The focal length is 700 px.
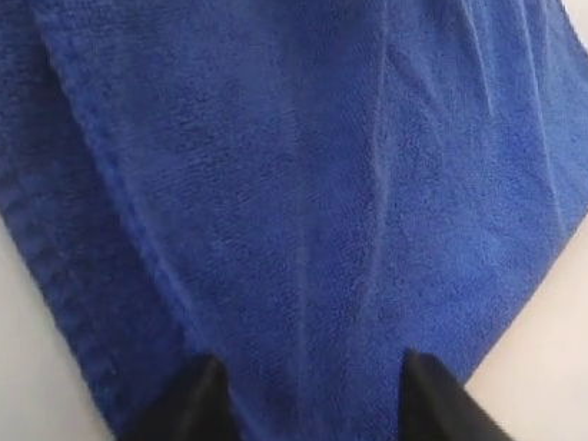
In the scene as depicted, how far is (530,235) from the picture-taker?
23.8 cm

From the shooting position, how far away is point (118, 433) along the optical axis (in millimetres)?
128

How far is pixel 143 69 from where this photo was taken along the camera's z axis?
142 millimetres

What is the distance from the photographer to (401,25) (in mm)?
212

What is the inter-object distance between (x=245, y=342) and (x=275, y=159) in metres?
0.044

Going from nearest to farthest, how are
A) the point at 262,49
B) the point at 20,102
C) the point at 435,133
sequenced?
the point at 20,102 → the point at 262,49 → the point at 435,133

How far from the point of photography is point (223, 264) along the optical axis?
0.481 feet

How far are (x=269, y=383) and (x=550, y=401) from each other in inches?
5.95

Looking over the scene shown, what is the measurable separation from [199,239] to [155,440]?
6.0cm

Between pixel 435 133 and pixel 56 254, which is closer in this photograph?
pixel 56 254

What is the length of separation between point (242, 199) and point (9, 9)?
0.058 m

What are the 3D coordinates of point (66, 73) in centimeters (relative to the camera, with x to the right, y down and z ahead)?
(-4.1, -2.7, 12.9)

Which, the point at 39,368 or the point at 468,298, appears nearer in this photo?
the point at 39,368

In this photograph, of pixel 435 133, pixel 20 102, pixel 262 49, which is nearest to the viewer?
pixel 20 102

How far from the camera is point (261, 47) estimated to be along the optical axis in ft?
0.552

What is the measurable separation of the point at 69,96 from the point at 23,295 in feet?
0.120

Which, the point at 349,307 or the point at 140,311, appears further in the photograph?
the point at 349,307

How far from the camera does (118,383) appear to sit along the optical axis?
13.0cm

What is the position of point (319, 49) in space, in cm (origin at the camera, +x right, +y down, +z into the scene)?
(0.7, -4.4, 18.0)

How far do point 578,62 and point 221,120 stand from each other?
0.226m

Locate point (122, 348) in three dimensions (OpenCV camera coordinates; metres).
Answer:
(-0.032, 0.024, 0.130)

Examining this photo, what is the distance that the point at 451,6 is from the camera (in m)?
0.233

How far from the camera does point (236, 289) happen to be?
0.147 meters
